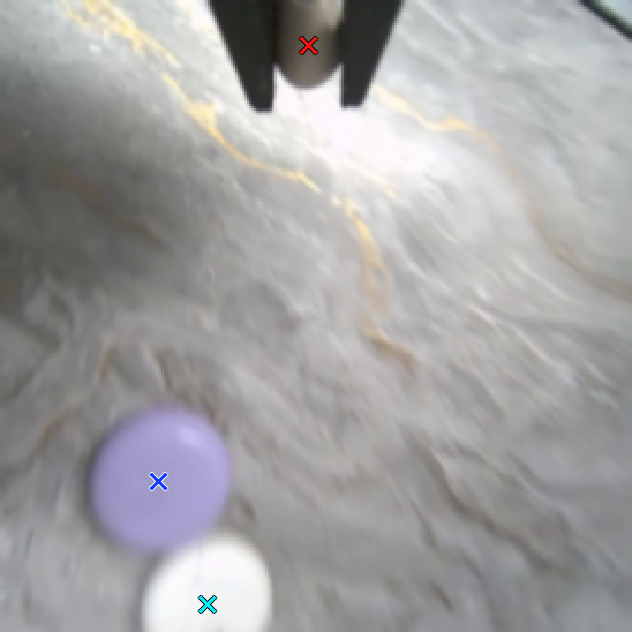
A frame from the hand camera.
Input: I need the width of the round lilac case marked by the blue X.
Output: 4.8 cm.
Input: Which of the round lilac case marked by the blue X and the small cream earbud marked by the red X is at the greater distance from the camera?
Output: The round lilac case.
